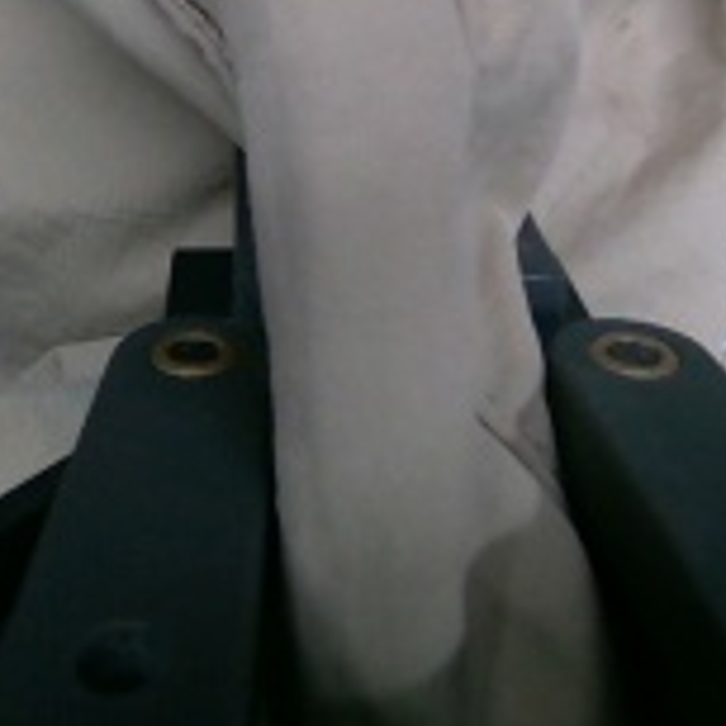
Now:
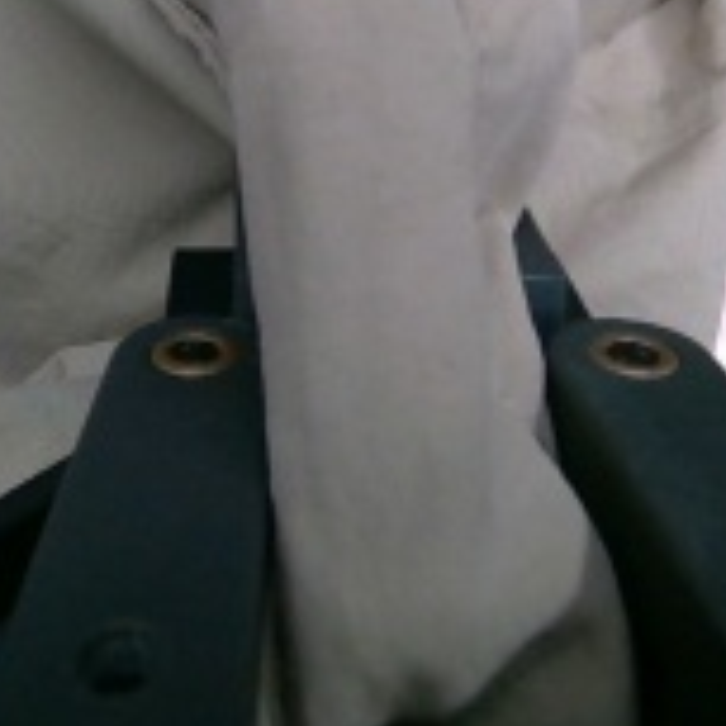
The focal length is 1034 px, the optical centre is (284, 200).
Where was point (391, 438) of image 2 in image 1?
moved
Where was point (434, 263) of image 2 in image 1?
moved
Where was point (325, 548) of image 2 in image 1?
moved
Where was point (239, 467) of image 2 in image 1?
on the gripper
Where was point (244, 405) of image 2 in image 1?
on the gripper
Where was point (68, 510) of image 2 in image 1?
on the gripper
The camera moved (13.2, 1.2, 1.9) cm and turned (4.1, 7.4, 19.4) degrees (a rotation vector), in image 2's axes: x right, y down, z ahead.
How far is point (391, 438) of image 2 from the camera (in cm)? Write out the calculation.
In image 1: it moved, so can't triangulate
Depth by eye ~ 6.8 cm
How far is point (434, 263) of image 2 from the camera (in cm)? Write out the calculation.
In image 1: it moved, so can't triangulate
Depth by eye ~ 7.1 cm
